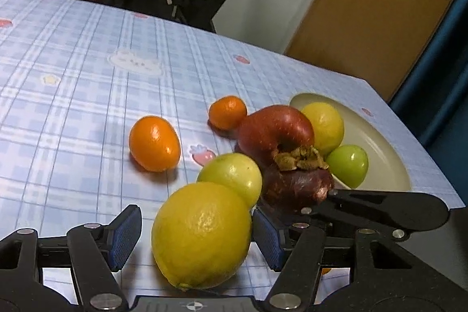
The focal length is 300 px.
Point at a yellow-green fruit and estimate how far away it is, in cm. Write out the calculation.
Location: (231, 176)
Edges: (209, 162), (261, 190)
Apparent size = sqrt((261 - 209)**2 + (190 - 162)**2) = 59 px
True size ~ 4.1 cm
Depth = focal length * true size / apparent size = 300 * 4.1 / 59 = 20.8 cm
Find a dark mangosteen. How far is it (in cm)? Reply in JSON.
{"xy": [297, 186], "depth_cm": 20.8}
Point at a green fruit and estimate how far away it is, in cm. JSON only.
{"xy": [349, 165], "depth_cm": 26.7}
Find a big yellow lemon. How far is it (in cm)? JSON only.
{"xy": [201, 235], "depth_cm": 14.2}
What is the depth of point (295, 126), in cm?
24.8
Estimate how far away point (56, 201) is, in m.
0.183
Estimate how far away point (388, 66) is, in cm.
66.2
